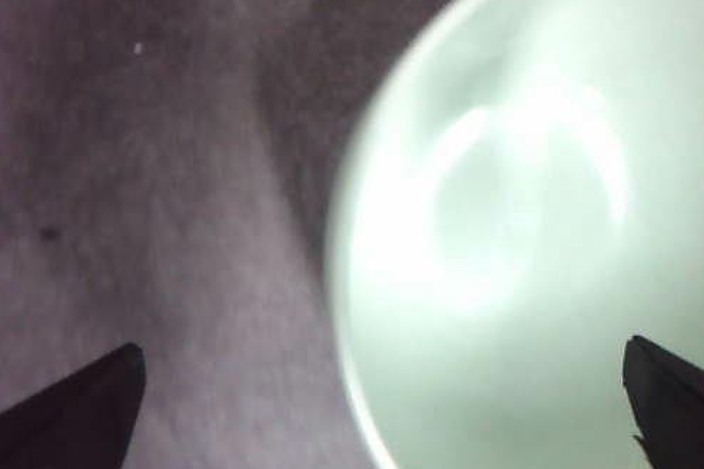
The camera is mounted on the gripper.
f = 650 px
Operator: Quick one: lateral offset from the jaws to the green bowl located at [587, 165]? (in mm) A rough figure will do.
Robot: right 60 mm
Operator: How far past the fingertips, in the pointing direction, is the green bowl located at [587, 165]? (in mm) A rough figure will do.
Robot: 83 mm
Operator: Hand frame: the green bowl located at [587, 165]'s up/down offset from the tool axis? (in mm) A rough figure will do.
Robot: up 13 mm
